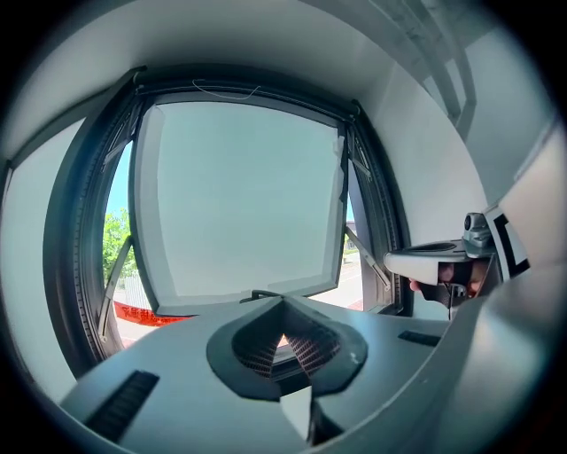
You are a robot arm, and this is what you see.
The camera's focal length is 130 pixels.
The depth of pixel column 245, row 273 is 0.470m.
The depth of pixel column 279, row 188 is 0.472m.
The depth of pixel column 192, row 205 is 0.373m.
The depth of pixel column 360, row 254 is 0.540m.
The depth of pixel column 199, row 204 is 0.381m.
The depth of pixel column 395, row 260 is 0.126m.
